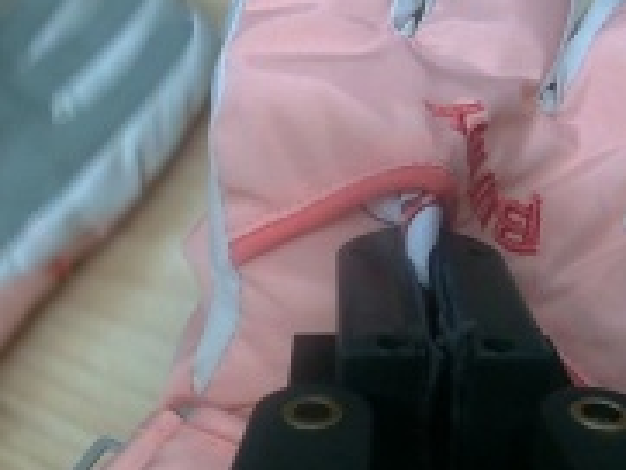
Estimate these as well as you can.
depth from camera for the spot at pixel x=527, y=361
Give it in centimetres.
It's roughly 7.5 cm from the lens.
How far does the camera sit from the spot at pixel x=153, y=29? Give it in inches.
Roughly 9.0 in.
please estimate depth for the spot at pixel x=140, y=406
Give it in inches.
7.7 in or so.
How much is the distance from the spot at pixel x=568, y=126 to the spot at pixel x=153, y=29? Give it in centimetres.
That's roughly 13.8 cm.
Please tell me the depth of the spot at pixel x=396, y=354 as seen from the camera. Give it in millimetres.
Around 78 mm.
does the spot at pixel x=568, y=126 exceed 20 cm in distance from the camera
nope
